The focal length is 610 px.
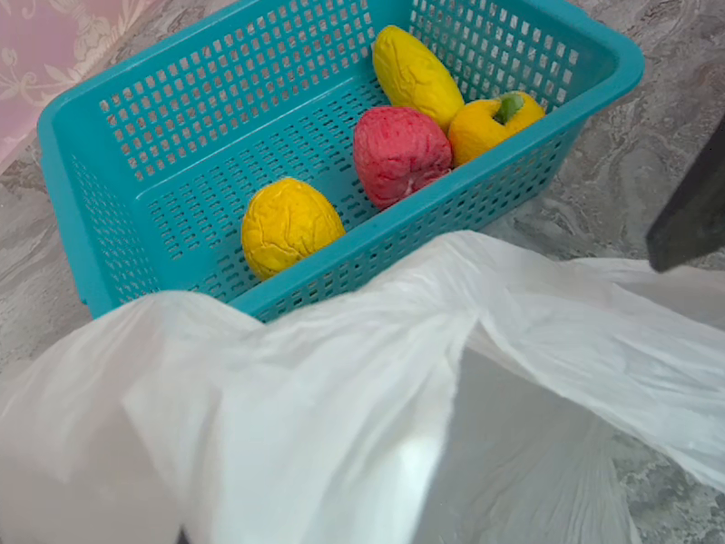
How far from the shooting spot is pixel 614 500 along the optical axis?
1.128 feet

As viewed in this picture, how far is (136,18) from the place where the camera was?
2.317ft

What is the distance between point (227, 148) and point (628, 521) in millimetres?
369

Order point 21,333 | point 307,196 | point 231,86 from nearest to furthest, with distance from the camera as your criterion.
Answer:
point 307,196 → point 21,333 → point 231,86

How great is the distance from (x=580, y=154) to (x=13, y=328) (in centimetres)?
45.2

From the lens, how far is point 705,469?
175mm

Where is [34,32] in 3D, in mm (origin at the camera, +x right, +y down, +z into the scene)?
(-350, -238, 574)

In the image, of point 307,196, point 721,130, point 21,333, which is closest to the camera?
point 721,130

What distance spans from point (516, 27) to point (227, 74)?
0.227m

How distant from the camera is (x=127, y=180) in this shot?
0.496m

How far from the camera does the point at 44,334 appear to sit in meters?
0.447

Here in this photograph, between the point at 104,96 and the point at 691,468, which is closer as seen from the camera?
the point at 691,468

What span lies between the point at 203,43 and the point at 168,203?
5.18 inches

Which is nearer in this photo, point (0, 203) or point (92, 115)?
point (92, 115)

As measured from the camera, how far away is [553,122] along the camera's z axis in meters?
0.367

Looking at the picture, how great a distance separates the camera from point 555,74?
1.428 ft

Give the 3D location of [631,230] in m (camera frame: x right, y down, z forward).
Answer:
(0.169, -0.031, 0.451)

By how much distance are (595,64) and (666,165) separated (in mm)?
109

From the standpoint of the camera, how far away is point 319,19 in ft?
1.685

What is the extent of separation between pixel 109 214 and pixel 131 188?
2.85 inches

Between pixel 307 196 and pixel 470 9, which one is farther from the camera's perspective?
pixel 470 9

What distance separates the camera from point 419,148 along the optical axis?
42.9 cm

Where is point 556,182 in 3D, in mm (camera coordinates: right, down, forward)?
(134, -64, 479)
